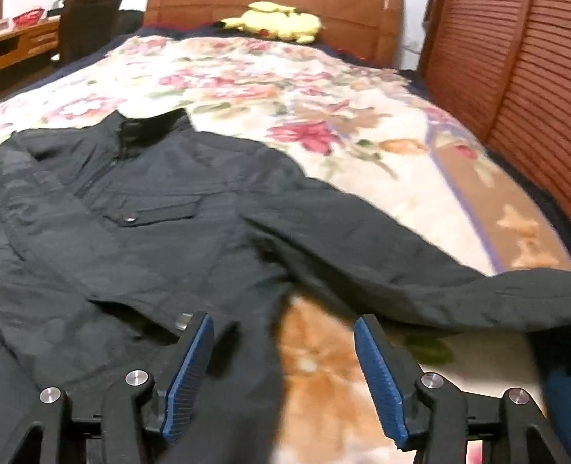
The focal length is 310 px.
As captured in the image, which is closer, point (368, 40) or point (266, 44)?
point (266, 44)

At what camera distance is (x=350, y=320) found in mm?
254

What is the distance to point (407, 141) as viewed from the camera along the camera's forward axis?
540 mm

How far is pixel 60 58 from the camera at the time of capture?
3.022 ft

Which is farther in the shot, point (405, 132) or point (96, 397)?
point (405, 132)

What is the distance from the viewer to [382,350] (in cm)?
8.8

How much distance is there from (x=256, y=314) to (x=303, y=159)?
0.987 ft

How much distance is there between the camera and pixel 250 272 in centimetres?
25.4

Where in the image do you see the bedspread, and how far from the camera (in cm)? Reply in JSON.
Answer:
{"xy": [342, 166], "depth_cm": 46.2}

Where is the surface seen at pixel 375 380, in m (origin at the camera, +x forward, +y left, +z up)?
(0.084, -0.028, -0.045)

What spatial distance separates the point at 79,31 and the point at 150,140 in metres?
1.146

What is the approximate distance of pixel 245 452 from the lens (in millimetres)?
145

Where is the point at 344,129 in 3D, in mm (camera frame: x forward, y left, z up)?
(590, -118, 205)

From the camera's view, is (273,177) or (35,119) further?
(35,119)

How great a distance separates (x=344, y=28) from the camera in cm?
140.5

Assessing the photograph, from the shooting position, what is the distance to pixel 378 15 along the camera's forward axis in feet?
4.469

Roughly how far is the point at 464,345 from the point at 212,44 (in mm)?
1450

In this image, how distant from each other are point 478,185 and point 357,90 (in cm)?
60.7
